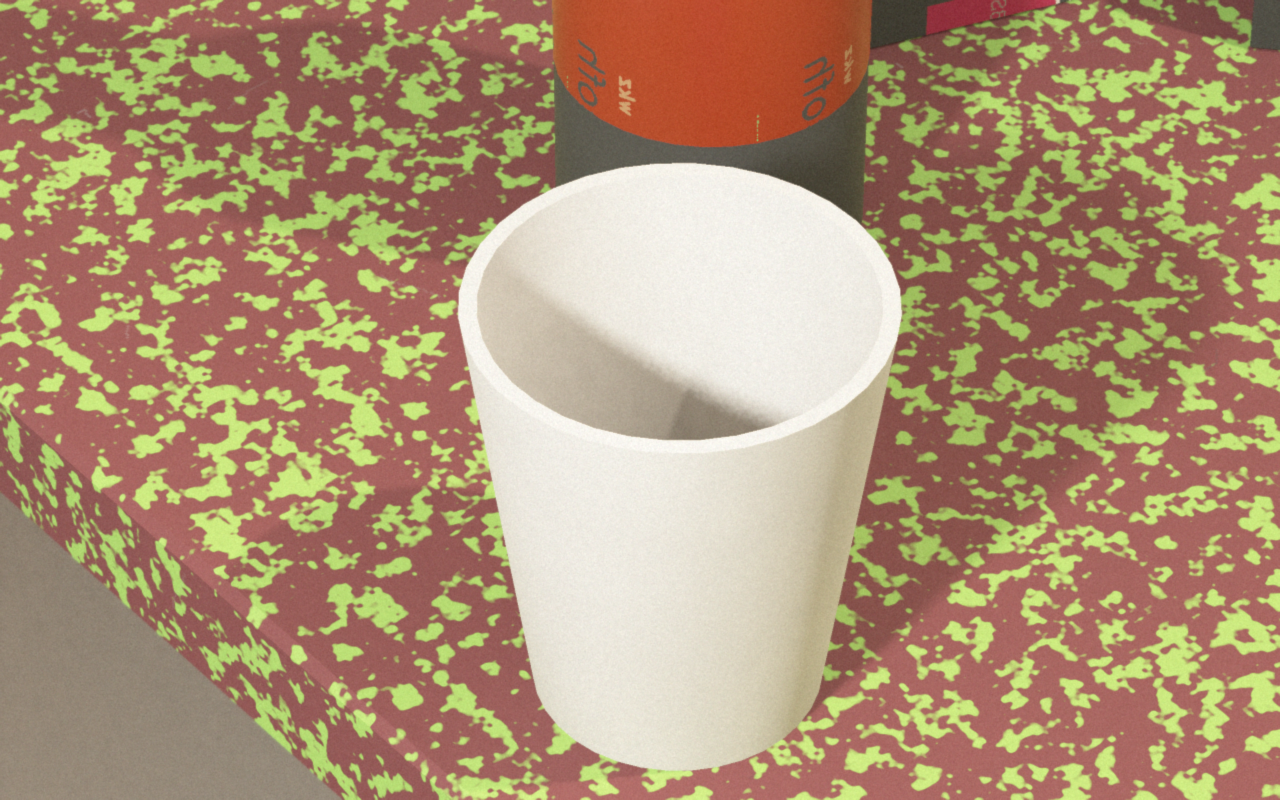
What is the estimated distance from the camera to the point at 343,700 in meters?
0.847

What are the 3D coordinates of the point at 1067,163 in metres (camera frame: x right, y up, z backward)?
(0.084, 0.047, -0.955)

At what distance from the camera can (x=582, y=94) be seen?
2.962 feet

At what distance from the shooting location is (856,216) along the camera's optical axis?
93.3 cm

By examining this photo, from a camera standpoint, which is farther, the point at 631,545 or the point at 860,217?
the point at 860,217

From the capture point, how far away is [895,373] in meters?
0.909

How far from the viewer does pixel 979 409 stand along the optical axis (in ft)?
2.957

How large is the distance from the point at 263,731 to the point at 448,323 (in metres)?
1.055

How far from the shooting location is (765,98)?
890 mm

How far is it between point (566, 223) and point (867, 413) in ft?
0.218

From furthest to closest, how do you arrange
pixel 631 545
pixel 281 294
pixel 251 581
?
pixel 281 294, pixel 251 581, pixel 631 545

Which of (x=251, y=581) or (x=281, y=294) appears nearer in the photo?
(x=251, y=581)

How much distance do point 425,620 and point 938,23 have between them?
196mm

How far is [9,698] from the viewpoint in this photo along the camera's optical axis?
1971 millimetres

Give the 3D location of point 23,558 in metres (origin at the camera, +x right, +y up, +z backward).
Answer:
(-0.259, -0.067, -2.032)

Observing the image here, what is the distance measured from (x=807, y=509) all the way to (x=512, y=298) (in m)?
0.065

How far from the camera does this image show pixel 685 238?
0.827 meters
